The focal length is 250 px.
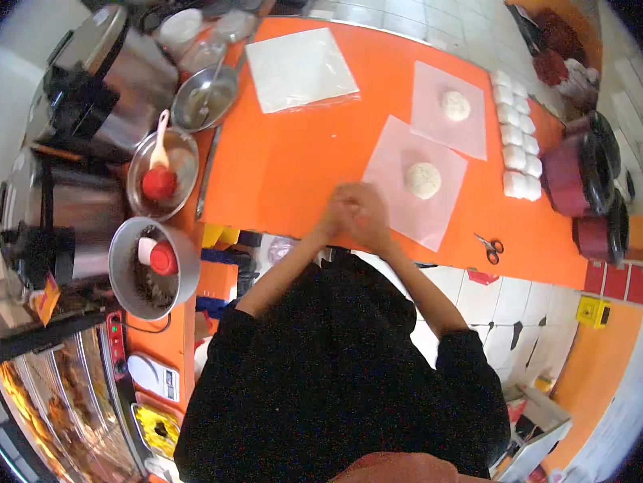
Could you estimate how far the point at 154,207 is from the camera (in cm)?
52.7

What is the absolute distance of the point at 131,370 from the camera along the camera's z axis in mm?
531

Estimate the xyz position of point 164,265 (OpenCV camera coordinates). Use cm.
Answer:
(-36.9, 5.7, 49.5)

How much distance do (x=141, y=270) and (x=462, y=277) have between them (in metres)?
1.661

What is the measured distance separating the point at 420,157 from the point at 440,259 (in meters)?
0.253

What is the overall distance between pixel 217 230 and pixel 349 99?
90.1 cm

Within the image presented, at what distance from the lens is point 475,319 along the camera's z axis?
1.478 m

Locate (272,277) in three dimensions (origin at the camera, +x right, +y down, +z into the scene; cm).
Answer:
(-8.1, 5.8, 39.7)

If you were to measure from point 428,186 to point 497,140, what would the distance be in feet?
1.083

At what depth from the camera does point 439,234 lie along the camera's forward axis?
566mm

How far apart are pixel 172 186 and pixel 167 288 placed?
279 millimetres

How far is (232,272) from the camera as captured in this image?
1.070 meters

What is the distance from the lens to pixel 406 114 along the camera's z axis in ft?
1.806

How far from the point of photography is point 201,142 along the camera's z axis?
0.542 metres

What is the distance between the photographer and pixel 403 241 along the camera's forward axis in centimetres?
53.1

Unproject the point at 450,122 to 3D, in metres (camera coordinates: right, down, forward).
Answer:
(0.346, -0.315, 0.537)

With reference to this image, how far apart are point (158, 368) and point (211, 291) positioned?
21.15 inches

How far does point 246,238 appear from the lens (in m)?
1.235
